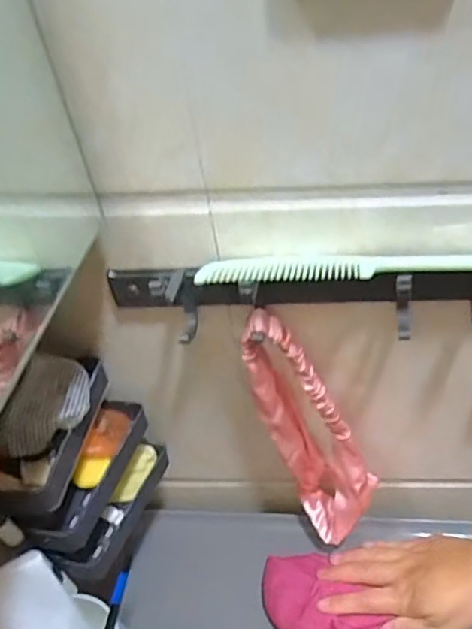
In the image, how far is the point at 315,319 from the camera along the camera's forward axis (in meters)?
0.421

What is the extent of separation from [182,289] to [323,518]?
251mm

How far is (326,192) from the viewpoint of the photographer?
36.3 cm

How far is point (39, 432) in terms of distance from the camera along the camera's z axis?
1.288ft

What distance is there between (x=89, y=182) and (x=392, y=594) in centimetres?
38.0

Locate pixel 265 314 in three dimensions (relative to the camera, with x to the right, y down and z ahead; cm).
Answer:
(2.3, 0.5, 41.0)

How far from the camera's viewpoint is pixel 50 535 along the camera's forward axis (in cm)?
39.1

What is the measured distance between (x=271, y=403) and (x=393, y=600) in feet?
0.642

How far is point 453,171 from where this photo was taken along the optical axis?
13.47 inches

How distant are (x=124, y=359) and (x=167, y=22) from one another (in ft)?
0.780

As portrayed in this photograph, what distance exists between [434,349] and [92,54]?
0.282m

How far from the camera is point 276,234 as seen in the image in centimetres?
38.8

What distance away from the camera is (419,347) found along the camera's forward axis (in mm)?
422

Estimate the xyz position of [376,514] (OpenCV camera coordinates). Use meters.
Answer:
(0.147, 0.210, 0.557)

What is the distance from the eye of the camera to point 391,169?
1.138 feet

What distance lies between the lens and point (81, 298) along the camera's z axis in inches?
17.21

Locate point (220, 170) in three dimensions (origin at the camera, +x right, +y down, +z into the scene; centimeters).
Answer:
(-0.6, -7.9, 36.7)

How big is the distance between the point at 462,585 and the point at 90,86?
0.419 metres
